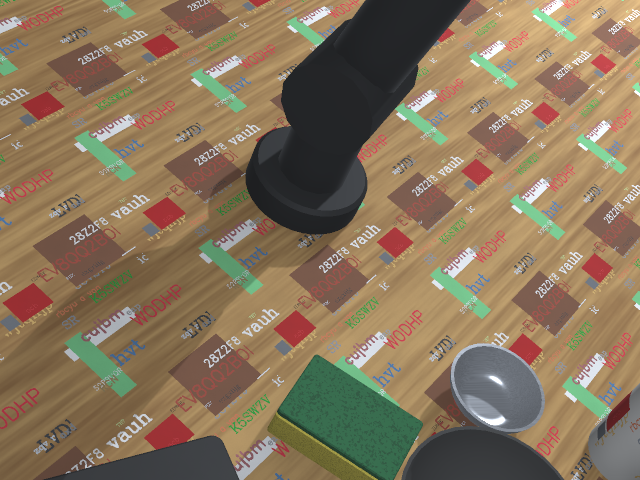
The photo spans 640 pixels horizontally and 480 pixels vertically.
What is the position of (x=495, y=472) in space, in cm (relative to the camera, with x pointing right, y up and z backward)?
(14.6, -19.3, -89.9)

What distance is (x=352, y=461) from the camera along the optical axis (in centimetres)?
84.2

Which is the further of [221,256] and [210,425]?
[221,256]

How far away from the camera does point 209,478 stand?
0.816 m

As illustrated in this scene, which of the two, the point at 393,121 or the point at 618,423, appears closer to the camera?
the point at 618,423

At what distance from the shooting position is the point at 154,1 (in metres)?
1.164

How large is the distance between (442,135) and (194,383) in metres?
0.445

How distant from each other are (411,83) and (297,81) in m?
0.113

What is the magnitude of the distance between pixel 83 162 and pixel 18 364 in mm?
226

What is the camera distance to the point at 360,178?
1.042 meters

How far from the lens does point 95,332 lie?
879 millimetres

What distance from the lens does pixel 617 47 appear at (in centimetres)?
140.4

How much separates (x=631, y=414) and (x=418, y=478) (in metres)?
0.192

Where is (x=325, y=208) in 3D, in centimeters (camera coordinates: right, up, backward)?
(0.5, 2.9, -100.1)

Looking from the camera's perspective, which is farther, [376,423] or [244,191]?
[244,191]

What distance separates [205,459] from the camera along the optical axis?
2.707ft

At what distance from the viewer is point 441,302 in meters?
1.022
